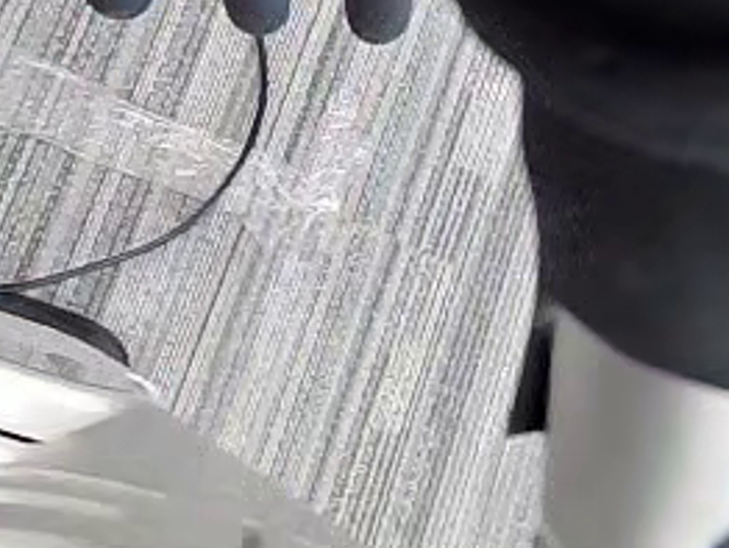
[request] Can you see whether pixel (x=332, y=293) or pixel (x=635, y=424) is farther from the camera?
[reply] pixel (x=332, y=293)
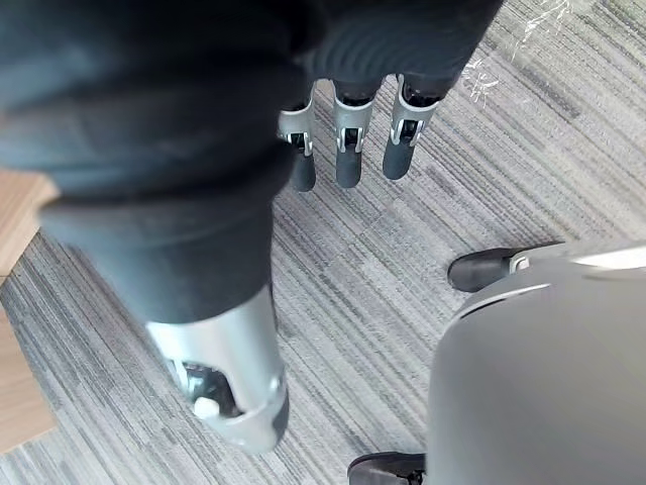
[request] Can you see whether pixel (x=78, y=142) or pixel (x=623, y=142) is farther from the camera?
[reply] pixel (x=623, y=142)
